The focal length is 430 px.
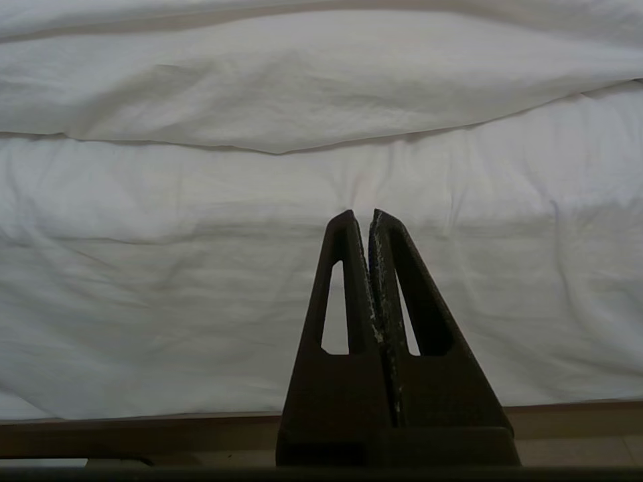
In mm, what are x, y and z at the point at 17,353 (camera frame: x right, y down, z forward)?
(-269, 100, 387)

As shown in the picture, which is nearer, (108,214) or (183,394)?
(108,214)

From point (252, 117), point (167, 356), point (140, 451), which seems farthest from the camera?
point (140, 451)

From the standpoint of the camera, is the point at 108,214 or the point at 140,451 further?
the point at 140,451

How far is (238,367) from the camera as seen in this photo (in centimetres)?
39.9

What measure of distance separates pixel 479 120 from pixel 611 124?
107mm

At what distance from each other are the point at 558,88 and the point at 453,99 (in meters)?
0.082

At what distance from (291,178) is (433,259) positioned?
0.396ft

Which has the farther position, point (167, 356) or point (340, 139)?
point (167, 356)

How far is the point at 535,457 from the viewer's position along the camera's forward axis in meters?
0.680

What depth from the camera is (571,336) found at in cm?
35.4

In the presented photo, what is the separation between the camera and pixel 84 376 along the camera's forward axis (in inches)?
15.98

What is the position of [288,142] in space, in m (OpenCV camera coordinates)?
(-0.023, -0.068, 0.297)

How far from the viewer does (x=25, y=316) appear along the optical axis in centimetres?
36.6

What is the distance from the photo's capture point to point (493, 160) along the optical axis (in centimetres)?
31.1

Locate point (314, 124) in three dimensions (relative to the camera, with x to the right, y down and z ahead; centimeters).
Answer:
(-0.5, -7.8, 28.9)

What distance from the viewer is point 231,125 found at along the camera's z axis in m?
0.299

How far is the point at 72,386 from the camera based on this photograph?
409mm

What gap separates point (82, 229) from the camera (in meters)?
0.317

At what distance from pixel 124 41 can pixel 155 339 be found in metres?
0.238

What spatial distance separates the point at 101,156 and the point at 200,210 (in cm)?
8.8

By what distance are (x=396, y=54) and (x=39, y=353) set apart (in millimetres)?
390

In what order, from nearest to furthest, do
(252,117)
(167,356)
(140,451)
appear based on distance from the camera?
1. (252,117)
2. (167,356)
3. (140,451)
